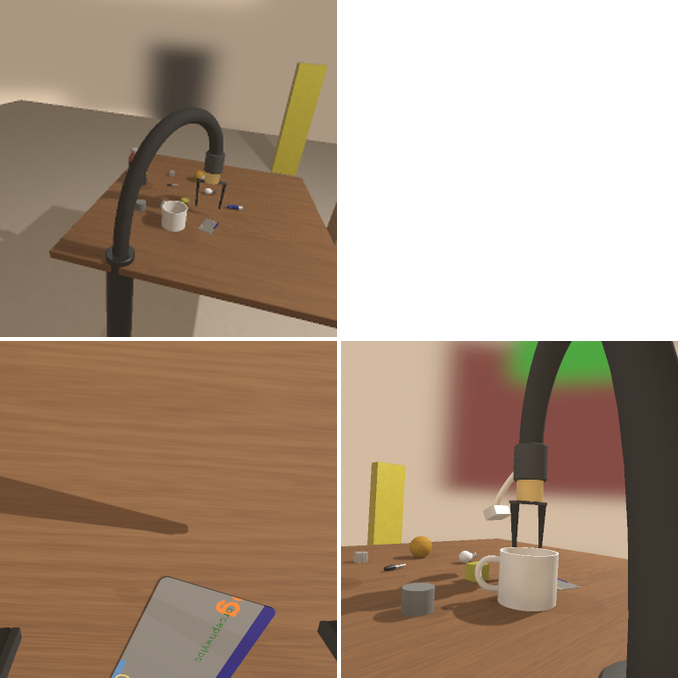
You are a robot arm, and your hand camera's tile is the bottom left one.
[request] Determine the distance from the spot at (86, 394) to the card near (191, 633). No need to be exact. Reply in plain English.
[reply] A straight line from the spot at (86, 394) to the card near (191, 633) would be 0.11 m long.
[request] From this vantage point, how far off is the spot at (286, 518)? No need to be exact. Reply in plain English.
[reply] The photo places the spot at (286, 518) at a depth of 0.14 m.
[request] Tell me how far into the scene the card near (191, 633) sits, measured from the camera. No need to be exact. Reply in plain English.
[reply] Along the camera's viewing axis, the card near (191, 633) is 0.16 m out.
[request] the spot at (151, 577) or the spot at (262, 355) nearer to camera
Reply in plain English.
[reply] Of the spot at (151, 577) and the spot at (262, 355), the lower depth value goes to the spot at (262, 355).
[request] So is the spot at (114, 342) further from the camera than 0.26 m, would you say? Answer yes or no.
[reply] No.
